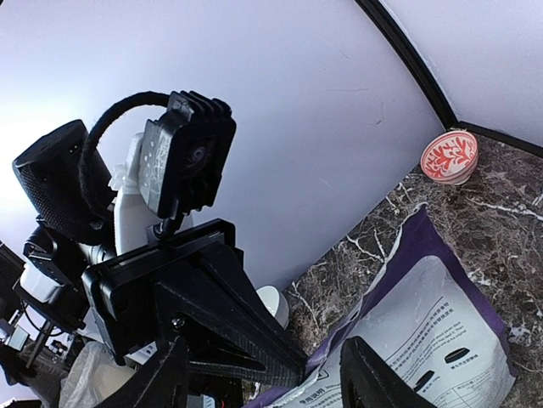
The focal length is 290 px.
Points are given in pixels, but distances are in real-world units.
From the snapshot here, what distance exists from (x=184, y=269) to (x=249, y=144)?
1.458ft

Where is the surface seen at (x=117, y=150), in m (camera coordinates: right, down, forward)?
(-0.290, -0.108, 0.522)

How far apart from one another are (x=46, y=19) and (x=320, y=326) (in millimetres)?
807

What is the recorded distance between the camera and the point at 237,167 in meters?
0.571

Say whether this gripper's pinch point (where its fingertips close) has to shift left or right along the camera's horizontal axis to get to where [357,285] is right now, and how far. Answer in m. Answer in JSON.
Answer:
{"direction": "right", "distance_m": 0.169}

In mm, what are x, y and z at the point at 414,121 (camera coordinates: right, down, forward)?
(342, -189, 581)

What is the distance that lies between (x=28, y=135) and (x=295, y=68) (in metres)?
0.579

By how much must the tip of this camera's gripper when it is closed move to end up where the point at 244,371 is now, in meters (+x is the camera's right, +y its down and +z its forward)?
(-0.010, 0.029, 0.031)

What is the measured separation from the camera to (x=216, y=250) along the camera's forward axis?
0.507 ft

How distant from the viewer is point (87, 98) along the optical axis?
0.470 m

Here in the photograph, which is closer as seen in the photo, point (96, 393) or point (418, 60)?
point (418, 60)

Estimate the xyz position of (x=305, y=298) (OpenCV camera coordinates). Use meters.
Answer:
(0.085, 0.194, 0.576)

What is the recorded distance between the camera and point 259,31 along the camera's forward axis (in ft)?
1.558

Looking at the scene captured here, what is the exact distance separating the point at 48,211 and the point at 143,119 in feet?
1.299

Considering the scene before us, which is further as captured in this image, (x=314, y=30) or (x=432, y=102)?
(x=432, y=102)

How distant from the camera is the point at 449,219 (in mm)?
421

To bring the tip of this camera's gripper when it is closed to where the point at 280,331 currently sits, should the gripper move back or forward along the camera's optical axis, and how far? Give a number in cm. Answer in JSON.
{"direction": "forward", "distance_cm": 3.0}

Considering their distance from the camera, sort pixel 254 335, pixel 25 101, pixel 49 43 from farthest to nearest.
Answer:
pixel 25 101 → pixel 49 43 → pixel 254 335

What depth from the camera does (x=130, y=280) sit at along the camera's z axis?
0.403 feet

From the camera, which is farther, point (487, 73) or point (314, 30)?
point (314, 30)

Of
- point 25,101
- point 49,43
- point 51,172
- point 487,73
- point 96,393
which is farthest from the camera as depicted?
point 96,393

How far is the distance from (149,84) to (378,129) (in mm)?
474

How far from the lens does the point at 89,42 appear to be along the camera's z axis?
16.82 inches

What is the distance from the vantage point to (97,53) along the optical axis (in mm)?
440

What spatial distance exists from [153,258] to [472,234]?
0.443 metres

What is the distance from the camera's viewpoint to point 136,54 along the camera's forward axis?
456 mm

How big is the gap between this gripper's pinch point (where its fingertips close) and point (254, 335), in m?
0.026
